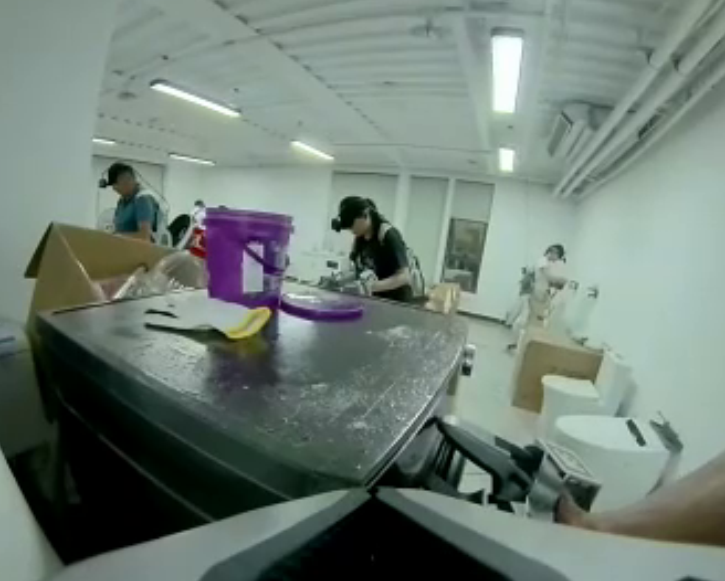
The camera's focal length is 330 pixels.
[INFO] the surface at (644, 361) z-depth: 195.8 cm
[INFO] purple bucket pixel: (246, 248)
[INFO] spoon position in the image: not in frame
